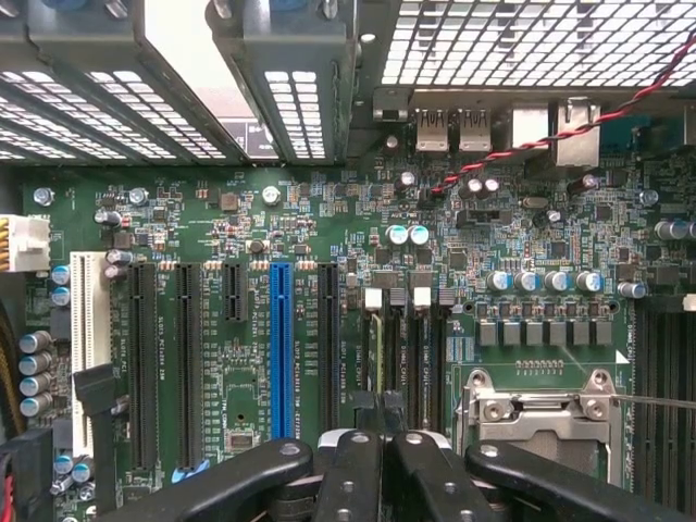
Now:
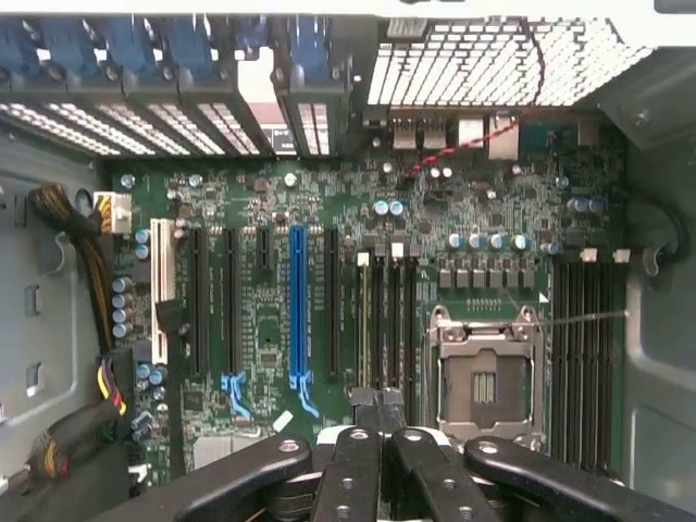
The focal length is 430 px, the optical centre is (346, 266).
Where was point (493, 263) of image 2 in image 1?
[552, 310]
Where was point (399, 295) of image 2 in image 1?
[423, 354]
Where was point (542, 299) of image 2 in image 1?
[619, 360]
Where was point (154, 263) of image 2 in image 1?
[76, 314]
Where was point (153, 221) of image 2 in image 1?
[74, 254]
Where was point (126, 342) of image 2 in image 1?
[43, 420]
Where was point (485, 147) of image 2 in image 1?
[550, 149]
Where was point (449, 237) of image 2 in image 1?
[494, 275]
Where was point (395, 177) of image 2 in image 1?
[417, 192]
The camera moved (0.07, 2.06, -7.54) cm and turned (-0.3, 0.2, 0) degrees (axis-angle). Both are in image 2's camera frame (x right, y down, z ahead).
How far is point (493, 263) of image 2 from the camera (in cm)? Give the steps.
In image 1: (552, 310)
Lens distortion: small
With the camera's turn undone = (552, 310) rotated by (0.3, -0.2, 0) degrees = (550, 308)
Parallax in x = 550 − 493 = 57 px
Pixels from centre = 550 − 346 = 204 px
Depth = (focal length × move right − pixels from centre × move ahead) ÷ parallax = (430 × 0.07 − 204 × (-7.54)) ÷ 57 = (30.1 − (-1538.16)) ÷ 57 = 1568.26 ÷ 57 = 27.5 cm
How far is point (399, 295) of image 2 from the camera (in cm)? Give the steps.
In image 1: (423, 354)
Lens distortion: small
With the camera's turn undone = (423, 354) rotated by (0.3, -0.2, 0) degrees = (421, 352)
Parallax in y = 352 − 295 = 57 px
Pixels from centre = 352 − 266 = 86 px
Depth = (focal length × move down − pixels from centre × move ahead) ÷ parallax = (430 × 2.06 − 86 × (-7.54)) ÷ 57 = (885.8 − (-648.44)) ÷ 57 = 1534.24 ÷ 57 = 26.9 cm
